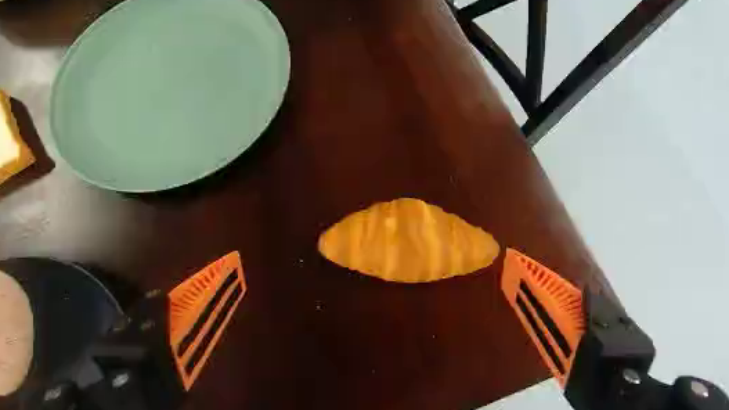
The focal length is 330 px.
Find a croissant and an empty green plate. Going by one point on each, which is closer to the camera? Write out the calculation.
Croissant: pixel (408, 243), depth ≈ 24.4 cm
Empty green plate: pixel (170, 85), depth ≈ 34.5 cm
Compare the depths: 24.4 < 34.5
Answer: croissant
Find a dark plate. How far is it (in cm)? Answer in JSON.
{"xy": [104, 309], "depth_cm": 27.2}
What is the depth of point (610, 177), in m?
1.080
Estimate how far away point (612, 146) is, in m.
1.115
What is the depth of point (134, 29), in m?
0.371
